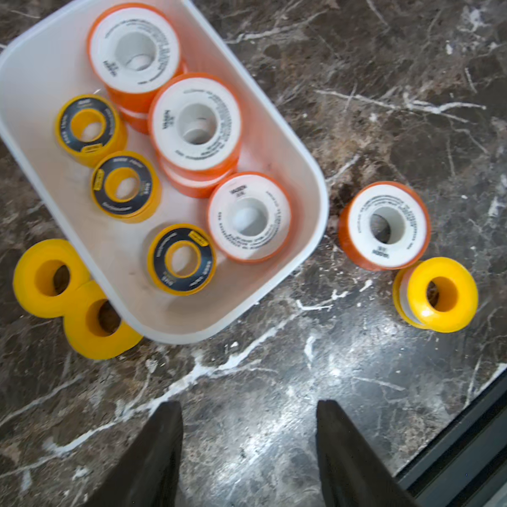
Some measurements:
Would the white storage box near (x=40, y=72) be on the right or left hand side of a person facing the camera head-on? Right
If you edit the photo so the white-faced orange spool near (x=389, y=201) and the plain yellow spool near (x=99, y=345) trade places, would the plain yellow spool near (x=99, y=345) then be on the right or left of the white-faced orange spool near (x=389, y=201)? Right
If the picture were reflected across its vertical centre line, is the white-faced orange spool near (x=389, y=201) then to the left or right of the plain yellow spool near (x=99, y=345)? Left
Going from the bottom of the image toward the top, which do you get to later: the white-faced orange spool near (x=389, y=201) or the plain yellow spool near (x=99, y=345)? The white-faced orange spool
Where should a robot be, right or left of the orange-rimmed spool near (x=133, y=34), to push it away from the side edge of the picture it's nearest? Left
